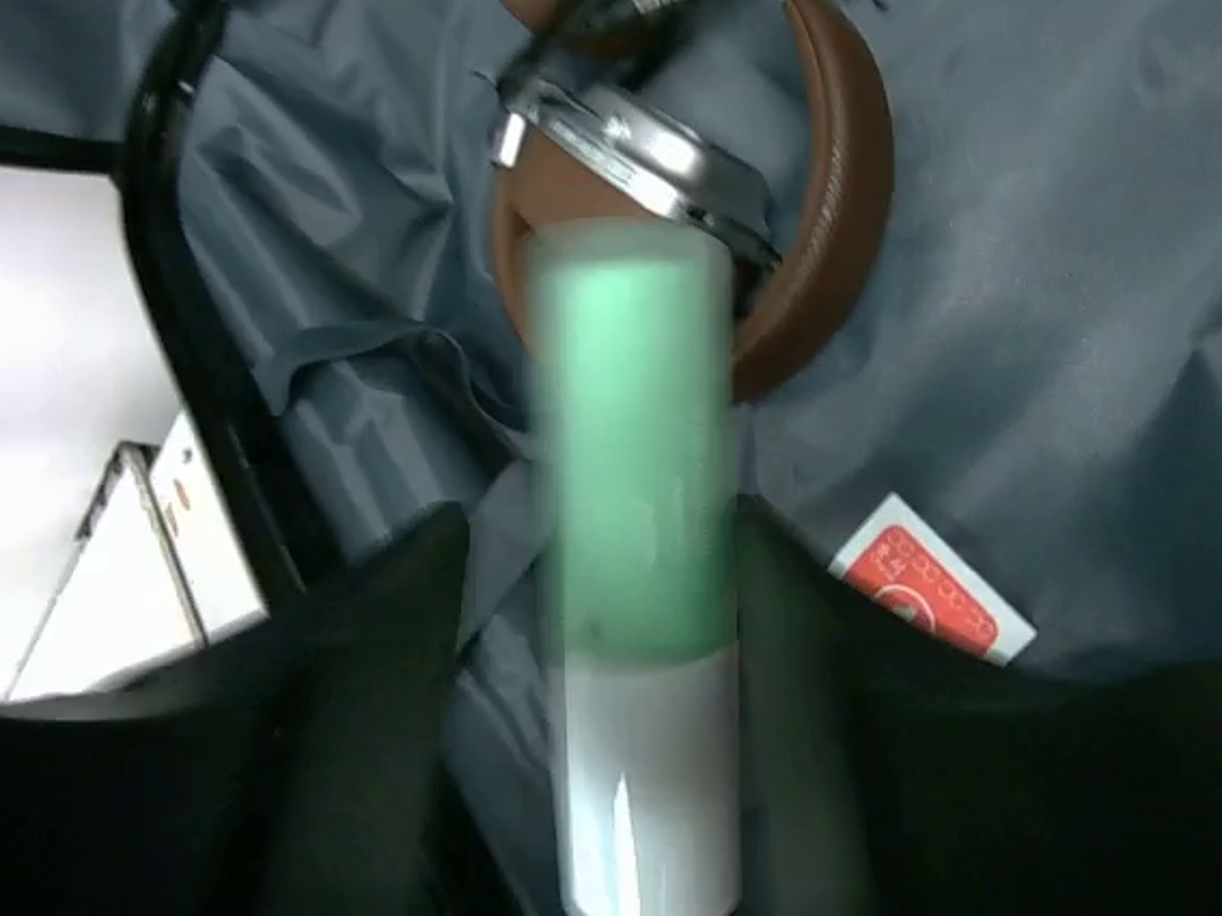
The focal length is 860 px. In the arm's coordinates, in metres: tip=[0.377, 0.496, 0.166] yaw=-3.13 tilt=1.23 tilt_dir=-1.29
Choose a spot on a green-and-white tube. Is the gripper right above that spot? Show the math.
Green-and-white tube: pixel (630, 529)
Going straight down, the gripper lands at: (599, 515)
Error right in the picture ≈ 0.011 m
Error up in the picture ≈ -0.004 m
Picture right, in the arm's axes = (cos(yaw), sin(yaw)) = (cos(-3.13), sin(-3.13)) = (-1.000, -0.012)
Picture up, in the arm's axes = (-sin(yaw), cos(yaw)) = (0.012, -1.000)
Move = error right × picture right + error up × picture up = 0.011 × (-1.000, -0.012) + (-0.004) × (0.012, -1.000) = (-0.011, 0.004) m
New position = tip + move = (0.377, 0.496) + (-0.011, 0.004) = (0.366, 0.500) m
Distance to move = √((-0.011)² + 0.004²) = 0.012 m
Lined up (within 0.02 m)? 0.012 < 0.02, so yes
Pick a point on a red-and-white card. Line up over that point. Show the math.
Red-and-white card: pixel (934, 578)
Going straight down, the gripper lands at: (599, 515)
Error right in the picture ≈ 0.019 m
Error up in the picture ≈ -0.007 m
Picture right, in the arm's axes = (cos(yaw), sin(yaw)) = (cos(-3.13), sin(-3.13)) = (-1.000, -0.012)
Picture up, in the arm's axes = (-sin(yaw), cos(yaw)) = (0.012, -1.000)
Move = error right × picture right + error up × picture up = 0.019 × (-1.000, -0.012) + (-0.007) × (0.012, -1.000) = (-0.019, 0.007) m
New position = tip + move = (0.377, 0.496) + (-0.019, 0.007) = (0.358, 0.503) m
Distance to move = √((-0.019)² + 0.007²) = 0.02025 m
Lined up before moving (within 0.02 m)? 0.02025 ≥ 0.02, so no
